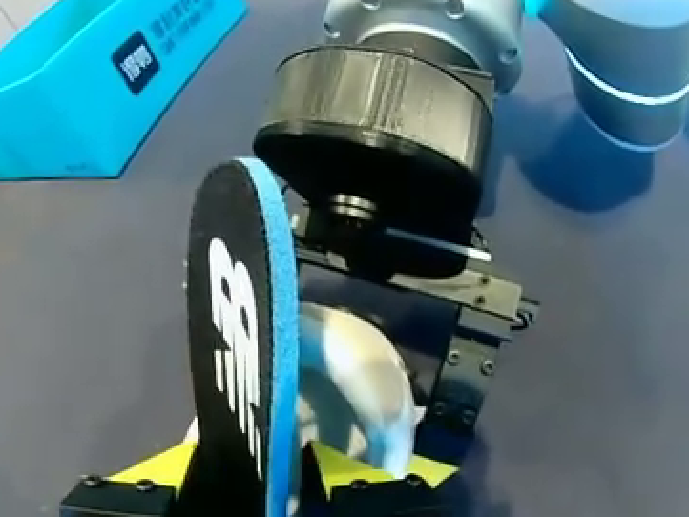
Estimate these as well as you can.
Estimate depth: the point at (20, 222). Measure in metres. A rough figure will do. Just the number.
0.34
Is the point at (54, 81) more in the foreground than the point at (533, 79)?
Yes.
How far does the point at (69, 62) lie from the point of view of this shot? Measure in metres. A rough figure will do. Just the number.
0.26
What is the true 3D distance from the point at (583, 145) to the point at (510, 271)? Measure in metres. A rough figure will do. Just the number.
0.16
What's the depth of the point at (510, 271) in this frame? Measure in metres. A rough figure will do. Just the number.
0.25
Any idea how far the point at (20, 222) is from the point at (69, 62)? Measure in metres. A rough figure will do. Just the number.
0.21
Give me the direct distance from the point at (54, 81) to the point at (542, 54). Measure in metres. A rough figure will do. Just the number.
0.49
